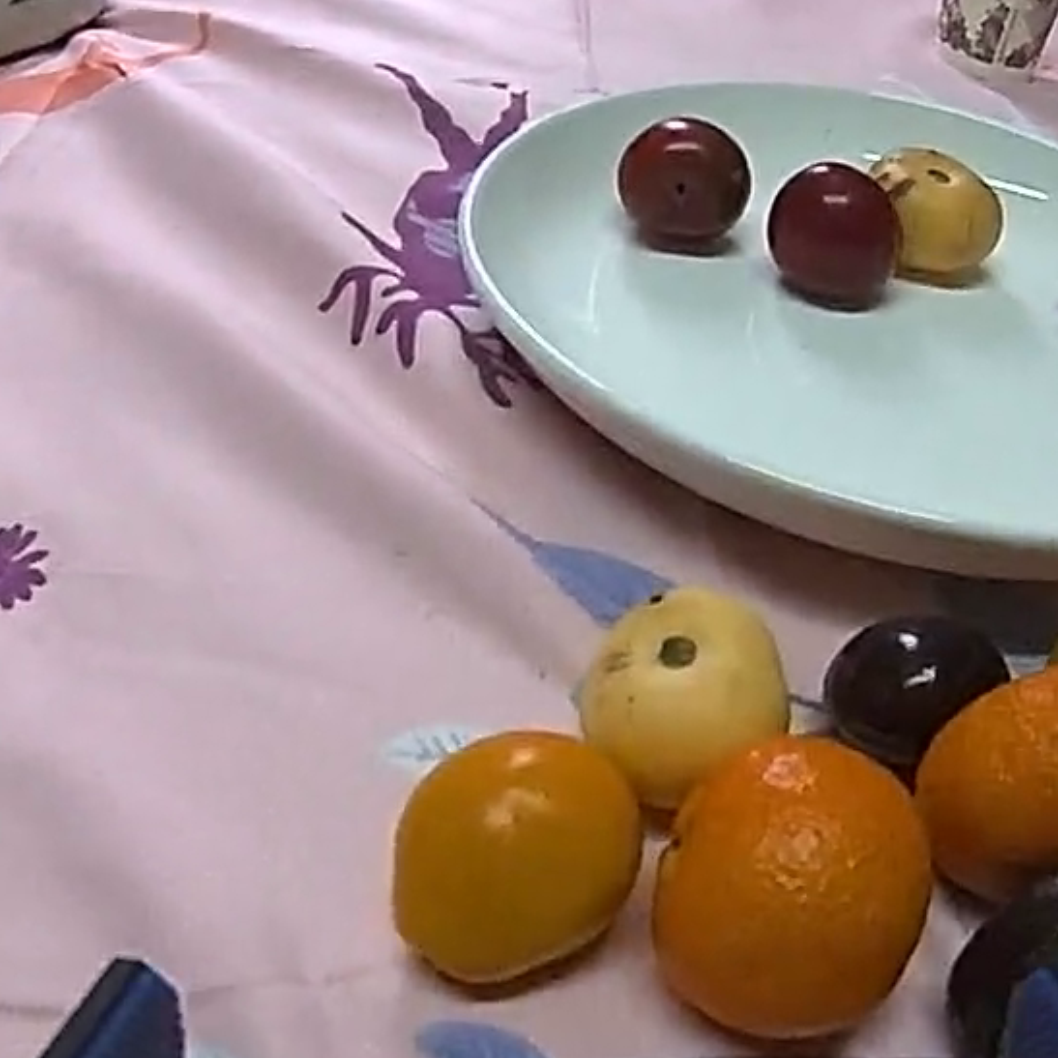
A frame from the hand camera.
After rotating the frame by 180°, which direction from the small dark red round fruit at (x=681, y=175), left or right, would you look to find the yellow fruit at (x=519, y=838)? Right.
Sliding the small dark red round fruit at (x=681, y=175) straight sideways in the image until it meets the yellow fruit at (x=519, y=838), which direction would it travel: left or right? Left.
If the picture loses rows of pixels from its top, does the small dark red round fruit at (x=681, y=175) outlast the yellow fruit at (x=519, y=838)? No.
If the camera fired its flash, would the yellow fruit at (x=519, y=838) catch less of that light than the small dark red round fruit at (x=681, y=175)? No.
